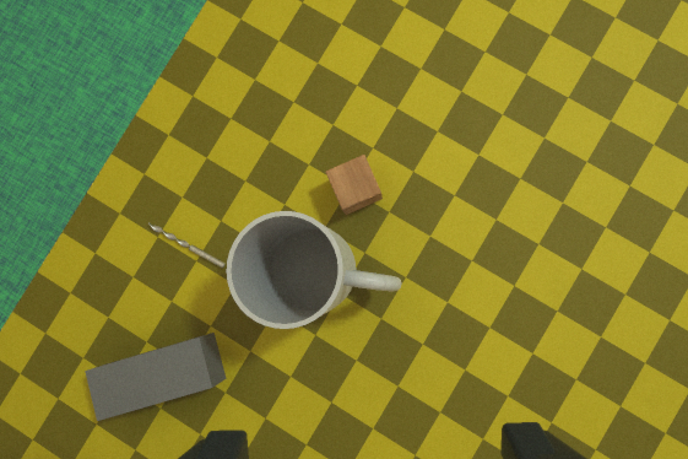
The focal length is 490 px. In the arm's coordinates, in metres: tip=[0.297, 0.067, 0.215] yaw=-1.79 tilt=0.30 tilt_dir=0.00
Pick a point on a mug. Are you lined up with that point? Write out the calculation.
Mug: pixel (294, 270)
Going straight down, the gripper lands at: (389, 314)
Offset right in the image ≈ -0.075 m
Offset up in the image ≈ 0.037 m
Image right, in the arm's axes = (cos(yaw), sin(yaw)) = (cos(-1.79), sin(-1.79)) = (-0.217, -0.976)
Image up, in the arm's axes = (-sin(yaw), cos(yaw)) = (0.976, -0.217)
Move = offset right × image right + offset up × image up = -0.075 × (-0.217, -0.976) + 0.037 × (0.976, -0.217) = (0.052, 0.065) m
Goal = tip + move = (0.297, 0.067) + (0.052, 0.065) = (0.349, 0.132) m
Distance to move = √(0.052² + 0.065²) = 0.083 m
Lined up (within 0.02 m)? 0.083 ≥ 0.02, so no
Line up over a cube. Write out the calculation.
Cube: pixel (355, 184)
Going straight down, the gripper lands at: (389, 314)
Offset right in the image ≈ -0.023 m
Offset up in the image ≈ 0.100 m
Image right, in the arm's axes = (cos(yaw), sin(yaw)) = (cos(-1.79), sin(-1.79)) = (-0.217, -0.976)
Image up, in the arm's axes = (-sin(yaw), cos(yaw)) = (0.976, -0.217)
Move = offset right × image right + offset up × image up = -0.023 × (-0.217, -0.976) + 0.100 × (0.976, -0.217) = (0.103, 0.001) m
Goal = tip + move = (0.297, 0.067) + (0.103, 0.001) = (0.400, 0.068) m
Distance to move = √(0.103² + 0.001²) = 0.103 m
Lined up before moving (within 0.02 m)? 0.103 ≥ 0.02, so no
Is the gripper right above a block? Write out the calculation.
Block: pixel (155, 376)
Going straight down, the gripper lands at: (389, 314)
Offset right in the image ≈ -0.176 m
Offset up in the image ≈ -0.040 m
Image right, in the arm's axes = (cos(yaw), sin(yaw)) = (cos(-1.79), sin(-1.79)) = (-0.217, -0.976)
Image up, in the arm's axes = (-sin(yaw), cos(yaw)) = (0.976, -0.217)
Move = offset right × image right + offset up × image up = -0.176 × (-0.217, -0.976) + (-0.040) × (0.976, -0.217) = (-0.001, 0.180) m
Goal = tip + move = (0.297, 0.067) + (-0.001, 0.180) = (0.296, 0.247) m
Distance to move = √((-0.001)² + 0.180²) = 0.180 m
Lined up (within 0.02 m)? 0.180 ≥ 0.02, so no
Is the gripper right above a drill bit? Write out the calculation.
Drill bit: pixel (190, 247)
Going straight down, the gripper lands at: (389, 314)
Offset right in the image ≈ -0.160 m
Offset up in the image ≈ 0.058 m
Image right, in the arm's axes = (cos(yaw), sin(yaw)) = (cos(-1.79), sin(-1.79)) = (-0.217, -0.976)
Image up, in the arm's axes = (-sin(yaw), cos(yaw)) = (0.976, -0.217)
Move = offset right × image right + offset up × image up = -0.160 × (-0.217, -0.976) + 0.058 × (0.976, -0.217) = (0.091, 0.144) m
Goal = tip + move = (0.297, 0.067) + (0.091, 0.144) = (0.388, 0.211) m
Distance to move = √(0.091² + 0.144²) = 0.170 m
Lined up (within 0.02 m)? 0.170 ≥ 0.02, so no
